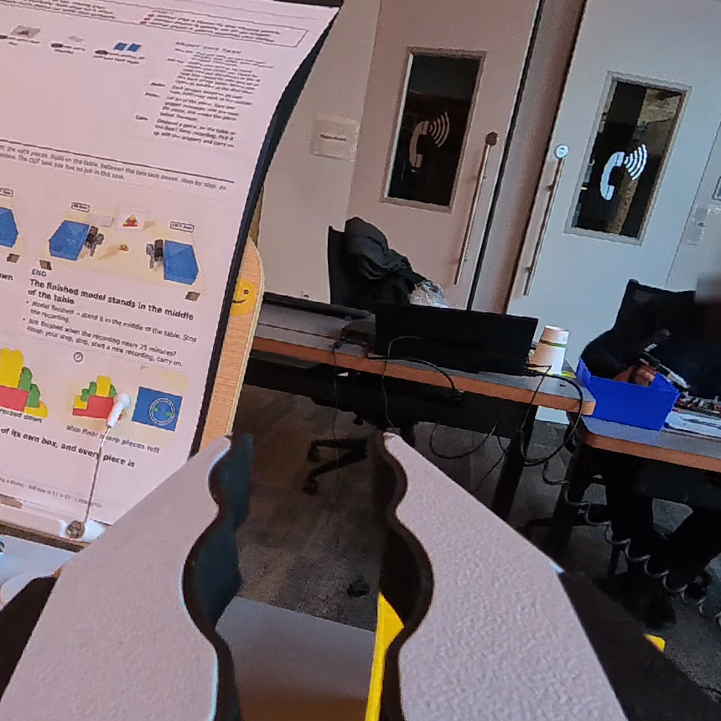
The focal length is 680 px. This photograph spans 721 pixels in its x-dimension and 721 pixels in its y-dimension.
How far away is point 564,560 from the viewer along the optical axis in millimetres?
2466

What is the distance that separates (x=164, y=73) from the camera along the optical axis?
0.498 m

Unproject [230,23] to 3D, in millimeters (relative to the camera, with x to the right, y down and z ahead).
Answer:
(-98, -235, 545)

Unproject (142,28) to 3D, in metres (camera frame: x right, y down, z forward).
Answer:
(-0.160, -0.229, 0.534)

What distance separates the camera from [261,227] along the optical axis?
474.9 cm

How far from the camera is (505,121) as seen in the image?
4219mm

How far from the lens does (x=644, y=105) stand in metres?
4.253

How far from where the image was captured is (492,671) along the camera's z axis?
74 millimetres

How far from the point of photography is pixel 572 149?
4285 mm

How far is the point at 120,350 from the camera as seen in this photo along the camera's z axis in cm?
44.8

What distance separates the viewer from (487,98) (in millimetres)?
4249
